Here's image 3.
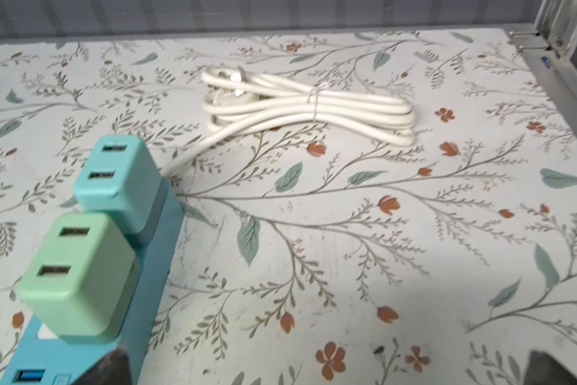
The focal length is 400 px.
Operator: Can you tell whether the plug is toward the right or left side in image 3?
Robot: Left.
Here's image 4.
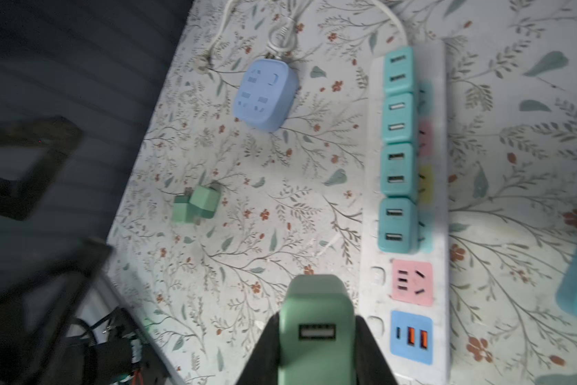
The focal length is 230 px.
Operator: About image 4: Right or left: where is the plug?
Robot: Right.
